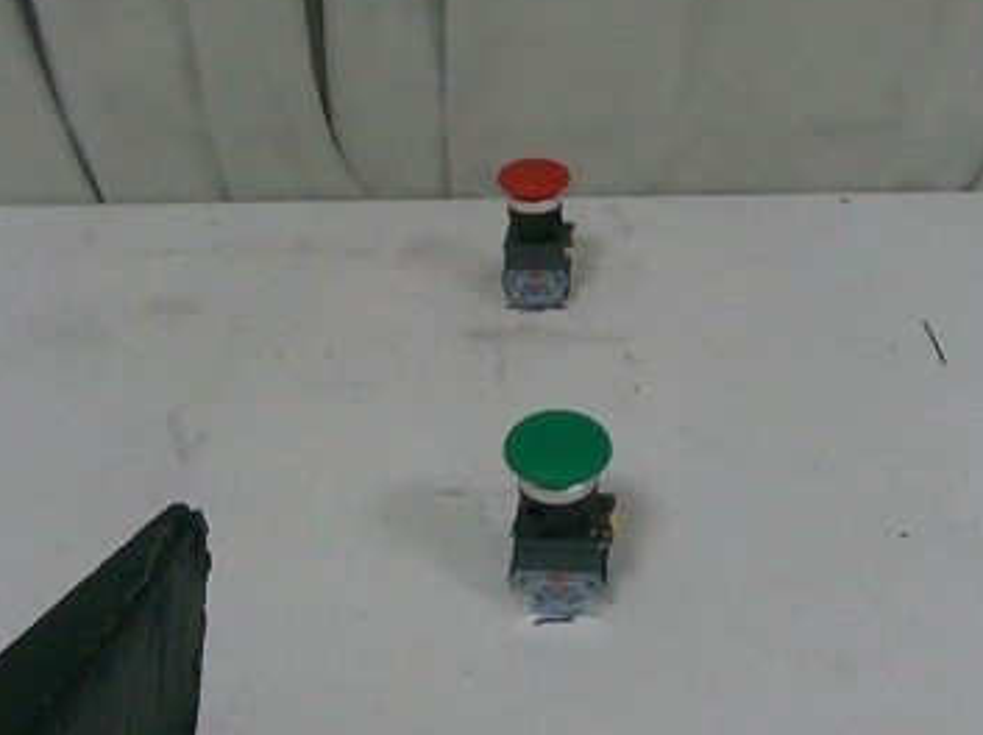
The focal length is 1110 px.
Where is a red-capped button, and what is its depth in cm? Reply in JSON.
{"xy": [533, 179], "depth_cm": 56.8}
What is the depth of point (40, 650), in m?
0.078
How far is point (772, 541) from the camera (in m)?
0.447
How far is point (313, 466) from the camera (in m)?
0.497
